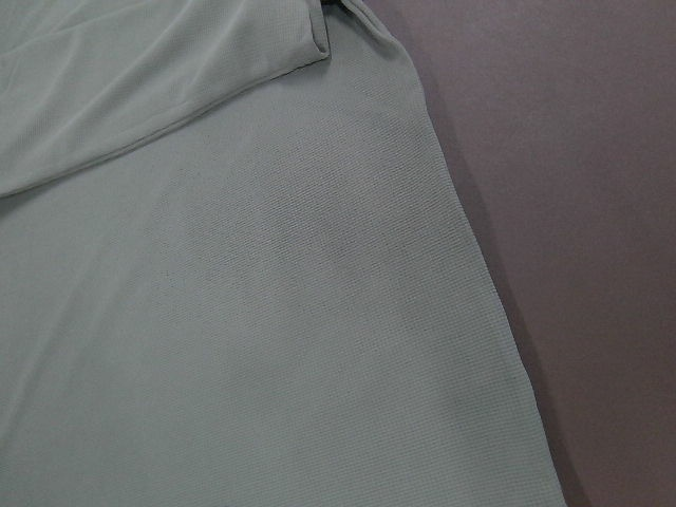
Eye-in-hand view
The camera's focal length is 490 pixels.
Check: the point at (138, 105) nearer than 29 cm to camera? nope
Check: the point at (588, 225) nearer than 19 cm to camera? nope
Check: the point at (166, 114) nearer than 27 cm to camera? nope
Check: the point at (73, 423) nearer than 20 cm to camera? nope
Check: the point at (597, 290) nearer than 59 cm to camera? yep
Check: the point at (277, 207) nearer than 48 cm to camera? yep
